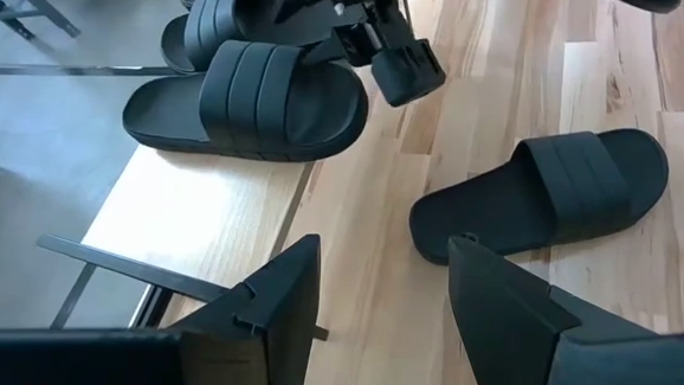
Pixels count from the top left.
Q1. Which object, pixel (13, 52) or pixel (2, 174), has more distance to the camera?
A1. Pixel (13, 52)

Q2. Find the distance between pixel (323, 350) and the camera.
A2. 39.6cm

Q3. Guess how far pixel (436, 31) is from the lens.
A3. 55.6cm

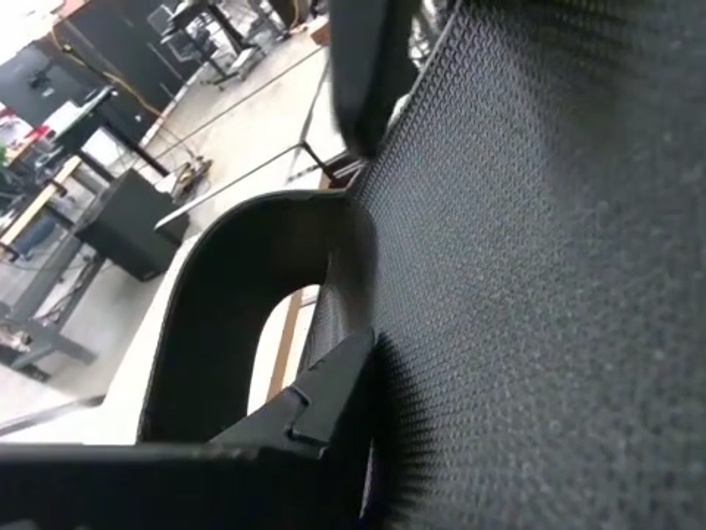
Q4. Which object, pixel (66, 199) or pixel (640, 312), has more distance to the camera?
A4. Pixel (66, 199)

Q5. Find the distance between pixel (19, 68) and the camera.
A5. 381.8cm

Q6. Guess how far pixel (575, 46) is from the lens.
A6. 6.6cm

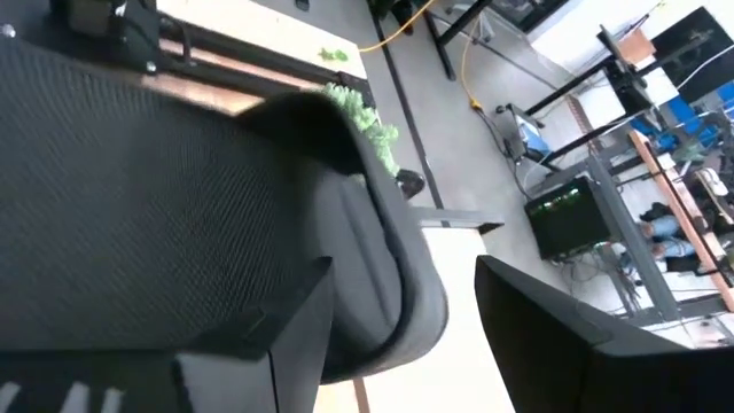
Q7. Which object, pixel (568, 194) or pixel (223, 383), has more distance to the camera?
A7. Pixel (568, 194)

Q8. Find the distance between pixel (508, 262) and the camera.
A8. 242.8cm

Q9. Guess how far pixel (559, 267) is from the lens.
A9. 284.6cm

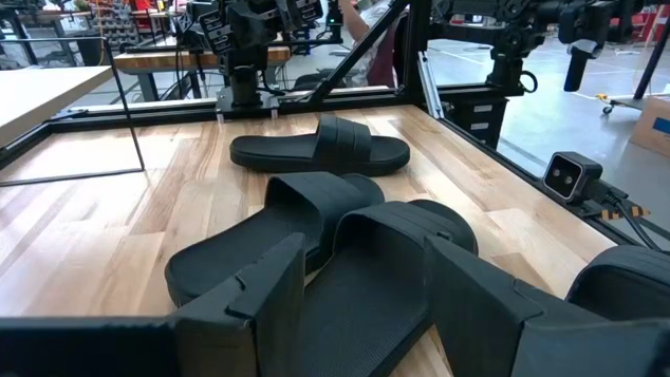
Q10. Which object, pixel (434, 290) or pixel (97, 113), has more distance to the camera?
A10. Pixel (97, 113)

Q11. Find the distance between pixel (226, 336) and the camera.
A11. 5.0cm

Q12. Guess how far pixel (528, 107) is from the lens.
A12. 391.8cm

